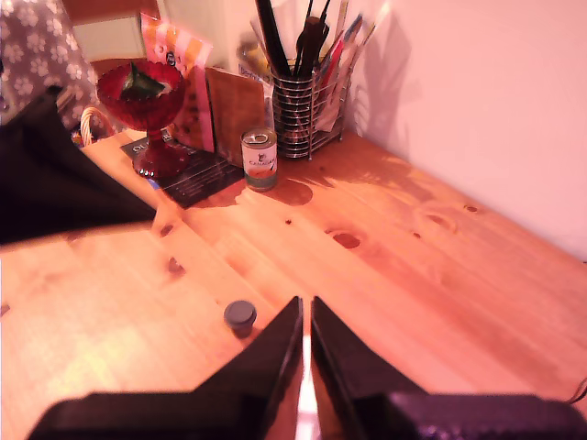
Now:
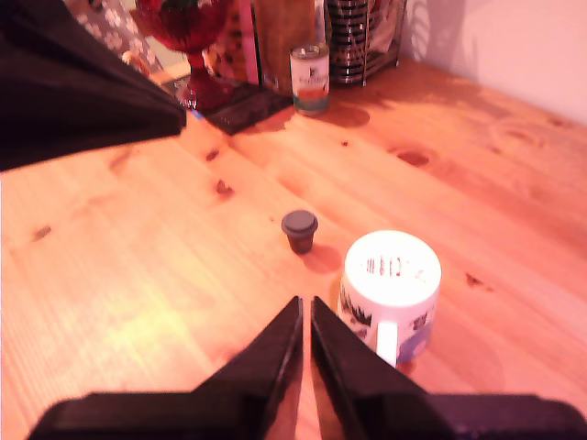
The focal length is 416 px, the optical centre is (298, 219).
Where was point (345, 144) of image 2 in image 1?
[288, 222]
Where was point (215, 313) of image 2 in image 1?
hidden
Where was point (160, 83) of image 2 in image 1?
[120, 146]
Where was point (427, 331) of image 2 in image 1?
hidden
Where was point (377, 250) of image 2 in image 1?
hidden
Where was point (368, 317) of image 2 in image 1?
hidden
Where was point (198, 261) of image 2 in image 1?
[147, 344]
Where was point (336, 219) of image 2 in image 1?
[274, 301]
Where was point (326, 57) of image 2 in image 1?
[273, 144]
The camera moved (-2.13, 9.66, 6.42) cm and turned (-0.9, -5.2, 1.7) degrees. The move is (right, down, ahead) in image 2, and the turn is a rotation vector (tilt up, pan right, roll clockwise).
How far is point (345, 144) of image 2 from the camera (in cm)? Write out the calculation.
Match in image 1: (288, 222)
Lens distortion: small
Corrected for the turn = (288, 222) rotated by (0.9, 5.2, -1.7) degrees = (326, 215)
Disparity in y = 215 - 144 = 71 px
Pixels from centre = 215 - 219 = -4 px
Depth = (focal length * move down - pixels from centre * move ahead) / disparity = (416 * 9.66 - (-4) * 6.42) / 71 = (4018.56 - (-25.68)) / 71 = 4044.24 / 71 = 57.0 cm
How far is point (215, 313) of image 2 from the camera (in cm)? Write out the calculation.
Match in image 1: hidden, so can't triangulate
Depth ≈ 39.0 cm
